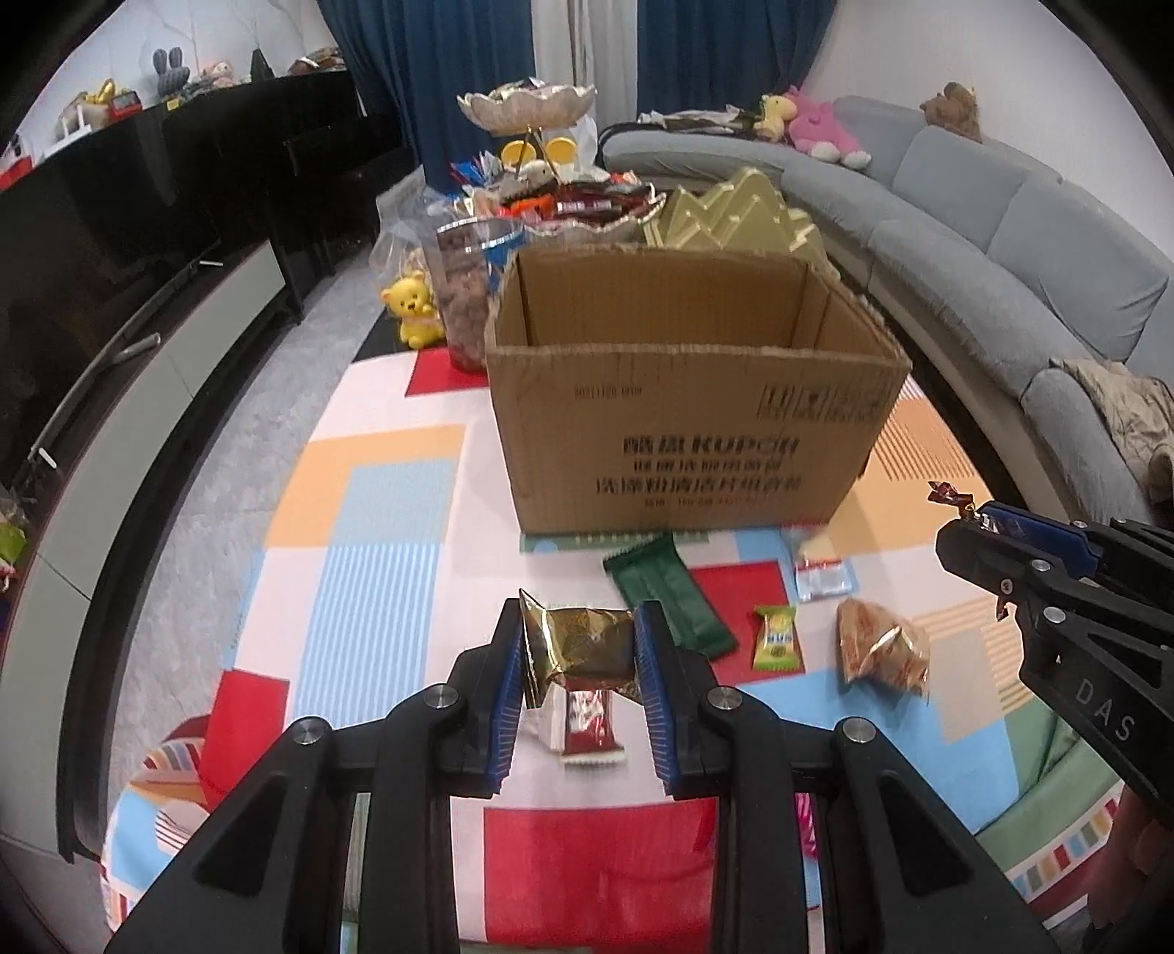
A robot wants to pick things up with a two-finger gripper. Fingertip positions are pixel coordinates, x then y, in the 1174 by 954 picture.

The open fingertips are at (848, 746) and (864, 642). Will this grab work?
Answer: No

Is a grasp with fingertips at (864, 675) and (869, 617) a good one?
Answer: No

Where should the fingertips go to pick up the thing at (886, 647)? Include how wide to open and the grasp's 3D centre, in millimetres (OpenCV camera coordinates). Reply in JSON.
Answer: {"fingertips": [[860, 700], [878, 600]], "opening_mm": 76, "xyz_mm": [192, 98, 243]}

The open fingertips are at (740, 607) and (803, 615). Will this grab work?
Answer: Yes

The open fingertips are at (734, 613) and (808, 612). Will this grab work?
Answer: Yes

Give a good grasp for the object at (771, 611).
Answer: [[734, 635], [808, 636]]

